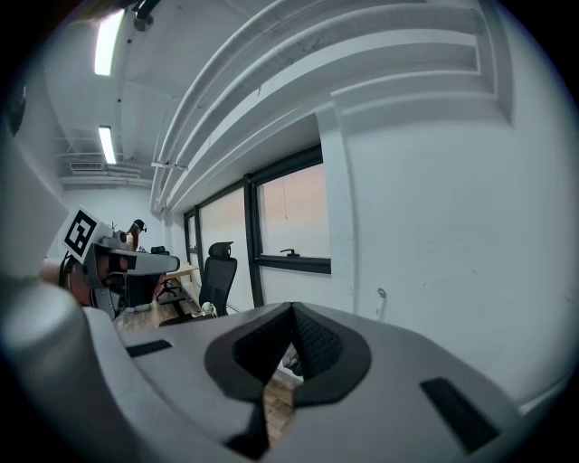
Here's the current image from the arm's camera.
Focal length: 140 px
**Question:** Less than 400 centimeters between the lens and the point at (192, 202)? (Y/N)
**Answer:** Y

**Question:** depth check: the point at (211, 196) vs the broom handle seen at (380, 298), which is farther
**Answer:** the point at (211, 196)

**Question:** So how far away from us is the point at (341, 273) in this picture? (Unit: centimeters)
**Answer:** roughly 59.9 centimeters

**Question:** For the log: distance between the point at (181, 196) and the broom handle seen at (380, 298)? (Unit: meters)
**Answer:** roughly 3.315 meters

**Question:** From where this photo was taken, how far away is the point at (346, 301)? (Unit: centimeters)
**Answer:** roughly 59.1 centimeters

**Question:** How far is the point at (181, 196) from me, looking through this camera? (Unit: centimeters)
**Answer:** roughly 226.4 centimeters

